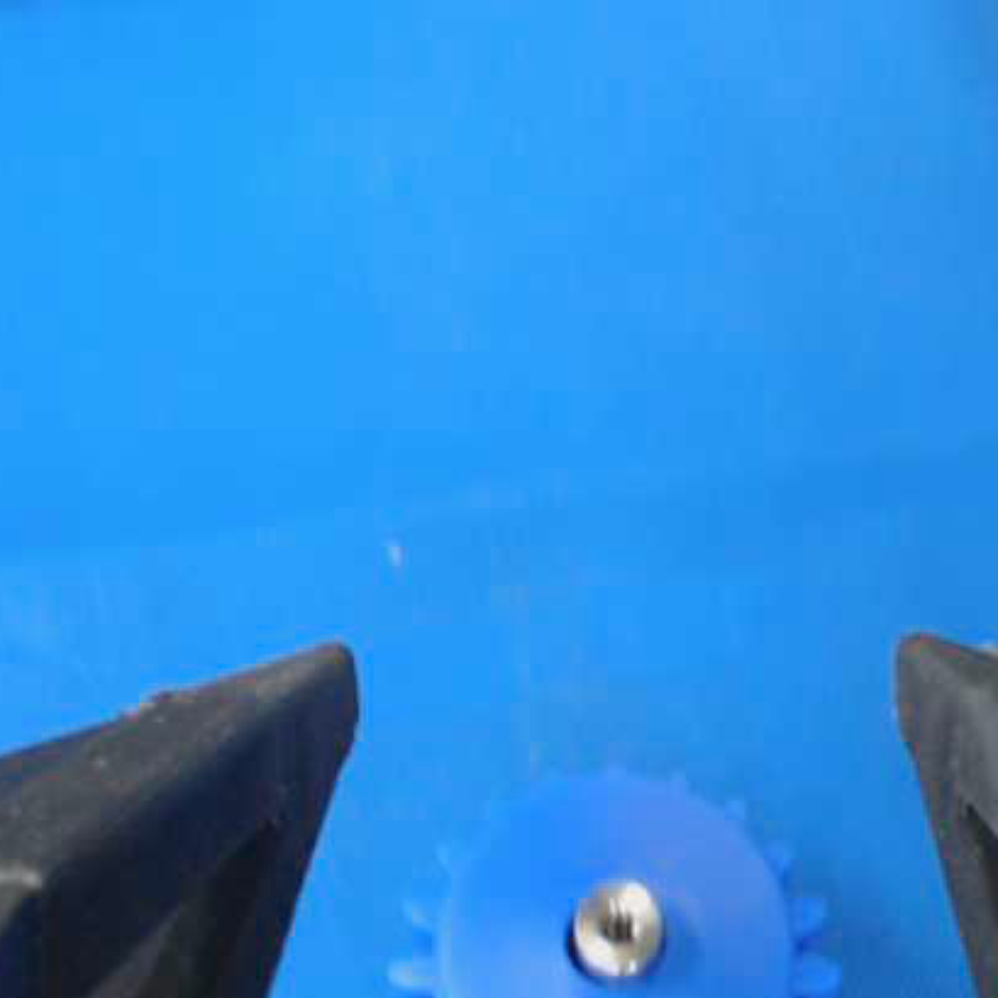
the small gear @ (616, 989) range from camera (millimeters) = 201
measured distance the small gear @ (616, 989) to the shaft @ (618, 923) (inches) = 0.3
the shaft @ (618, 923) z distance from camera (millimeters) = 204
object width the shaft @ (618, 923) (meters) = 0.012
